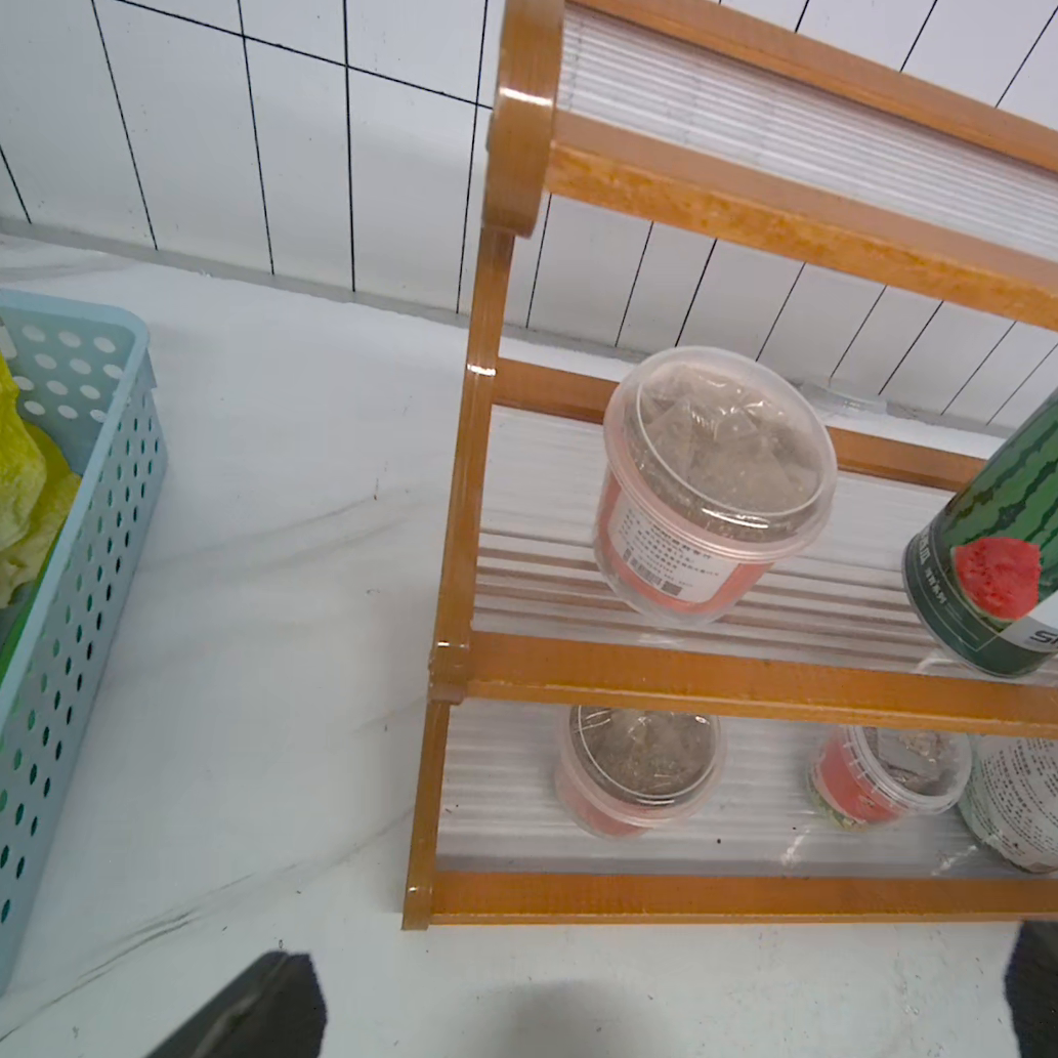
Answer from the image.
From the look of it, the white-lidded jar at 716,440 is 221 mm from the camera.
Measured across, the white-lidded jar at 716,440 comes to 73 mm.
